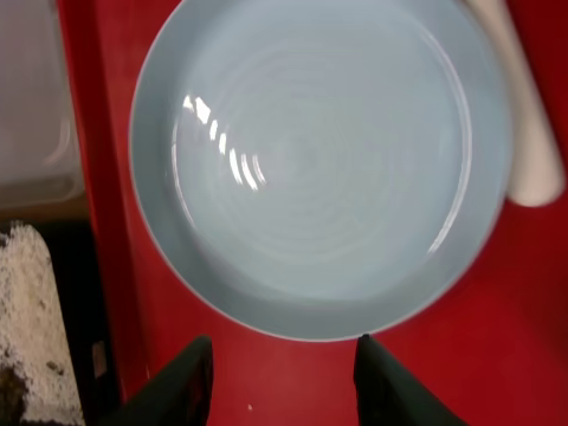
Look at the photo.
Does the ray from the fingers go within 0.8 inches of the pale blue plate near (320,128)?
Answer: no
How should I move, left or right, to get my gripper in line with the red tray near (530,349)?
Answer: To center on the red tray, the arm must translate right.
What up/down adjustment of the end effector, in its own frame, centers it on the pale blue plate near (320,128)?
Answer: The up/down move of the end effector in its own frame that lines it up with the pale blue plate near (320,128) is 1.2 inches up.
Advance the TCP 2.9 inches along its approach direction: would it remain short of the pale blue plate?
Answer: yes
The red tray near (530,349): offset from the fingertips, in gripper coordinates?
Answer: In the end effector's own frame, reaching the red tray near (530,349) takes a move of 4.5 inches right, 2.3 inches down and 2.4 inches forward.
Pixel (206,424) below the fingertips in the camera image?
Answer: Yes.
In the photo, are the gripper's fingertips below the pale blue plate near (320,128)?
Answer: Yes.
